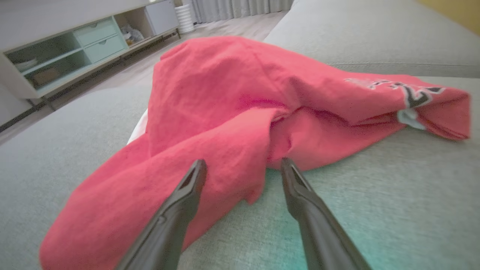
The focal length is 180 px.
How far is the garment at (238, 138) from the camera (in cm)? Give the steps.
Physical size: about 12.0 cm
Edge pixels: (200, 38), (260, 193)
Size in the image = sqrt((260 - 200)^2 + (193 - 38)^2) = 166 px
Distance = focal length * physical size / size in the image = 180 * 12.0 / 166 = 13.0 cm
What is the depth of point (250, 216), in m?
0.12
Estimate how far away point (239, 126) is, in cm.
11.2
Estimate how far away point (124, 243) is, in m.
0.10
